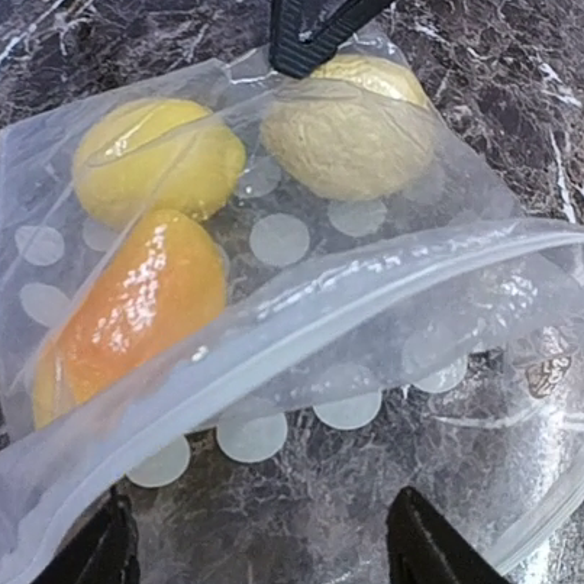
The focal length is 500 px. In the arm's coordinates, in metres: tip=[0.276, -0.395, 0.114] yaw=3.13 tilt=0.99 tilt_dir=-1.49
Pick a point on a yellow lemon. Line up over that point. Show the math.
Yellow lemon: pixel (354, 145)
Going straight down, the gripper lands at: (299, 522)
Error right in the image ≈ 0.034 m
Error up in the image ≈ 0.142 m
Image right, in the arm's axes = (cos(yaw), sin(yaw)) = (cos(3.13), sin(3.13)) = (-1.000, 0.012)
Image up, in the arm's axes = (-sin(yaw), cos(yaw)) = (-0.012, -1.000)
Move = error right × image right + error up × image up = 0.034 × (-1.000, 0.012) + 0.142 × (-0.012, -1.000) = (-0.036, -0.142) m
Goal = tip + move = (0.276, -0.395) + (-0.036, -0.142) = (0.240, -0.537) m
Length of the move = √((-0.036)² + (-0.142)²) = 0.146 m
Lined up before the move (within 0.02 m)? 0.146 ≥ 0.02, so no
